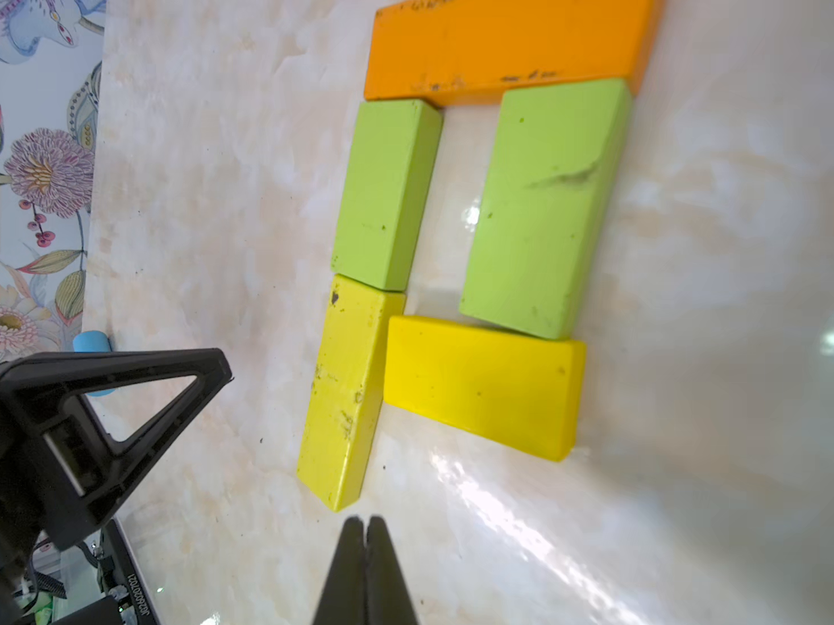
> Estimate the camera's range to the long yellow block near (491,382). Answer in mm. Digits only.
113
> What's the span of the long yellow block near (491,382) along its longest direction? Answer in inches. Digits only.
2.4
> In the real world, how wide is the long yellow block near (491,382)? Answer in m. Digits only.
0.030
